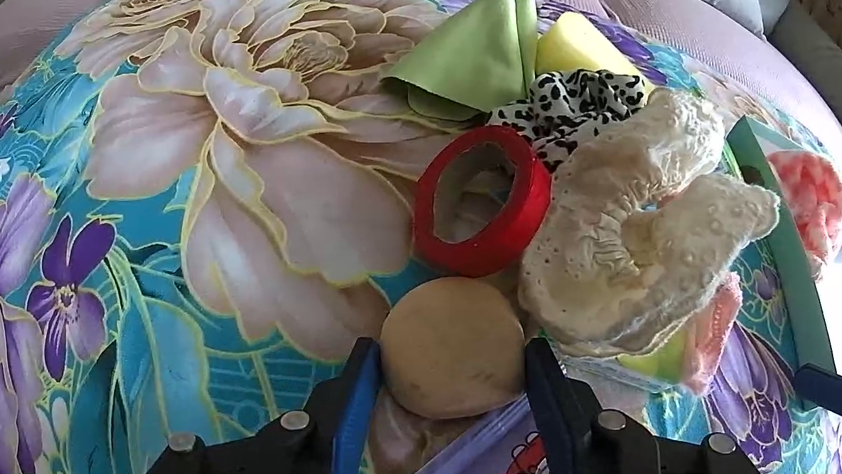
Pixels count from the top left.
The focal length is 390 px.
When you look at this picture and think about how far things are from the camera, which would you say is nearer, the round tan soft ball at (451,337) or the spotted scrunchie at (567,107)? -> The round tan soft ball.
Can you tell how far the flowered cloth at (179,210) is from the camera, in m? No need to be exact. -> 0.14 m.
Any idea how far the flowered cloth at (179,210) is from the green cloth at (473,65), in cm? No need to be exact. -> 15 cm.
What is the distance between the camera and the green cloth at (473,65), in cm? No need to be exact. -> 17 cm.
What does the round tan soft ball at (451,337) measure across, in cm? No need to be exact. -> 4 cm.
